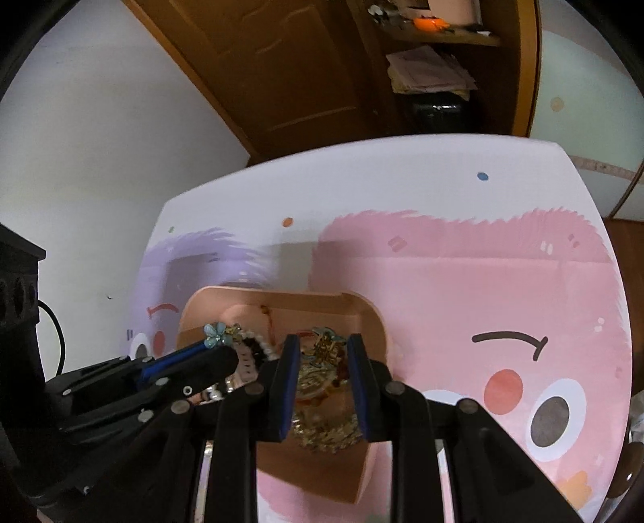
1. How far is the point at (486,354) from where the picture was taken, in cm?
~14.4 cm
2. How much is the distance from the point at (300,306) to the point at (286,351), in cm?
~9.2 cm
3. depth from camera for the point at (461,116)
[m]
~0.630 m
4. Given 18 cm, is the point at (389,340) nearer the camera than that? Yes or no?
Yes
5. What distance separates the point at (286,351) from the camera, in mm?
~102 mm
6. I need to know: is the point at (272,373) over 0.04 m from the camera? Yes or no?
Yes
